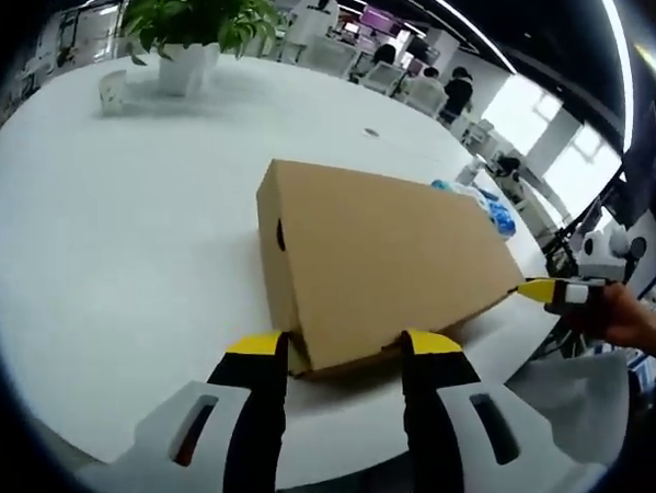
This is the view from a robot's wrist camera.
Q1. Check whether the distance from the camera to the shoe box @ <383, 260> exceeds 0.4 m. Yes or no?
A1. No.

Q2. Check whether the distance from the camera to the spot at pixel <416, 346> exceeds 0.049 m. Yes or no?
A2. Yes.

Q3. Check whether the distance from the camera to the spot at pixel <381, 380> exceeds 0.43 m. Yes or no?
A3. No.

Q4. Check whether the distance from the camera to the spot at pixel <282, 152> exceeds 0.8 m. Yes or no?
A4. No.

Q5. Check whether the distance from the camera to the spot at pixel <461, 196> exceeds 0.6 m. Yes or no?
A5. No.

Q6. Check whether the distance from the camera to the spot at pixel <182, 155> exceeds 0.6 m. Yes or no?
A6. No.

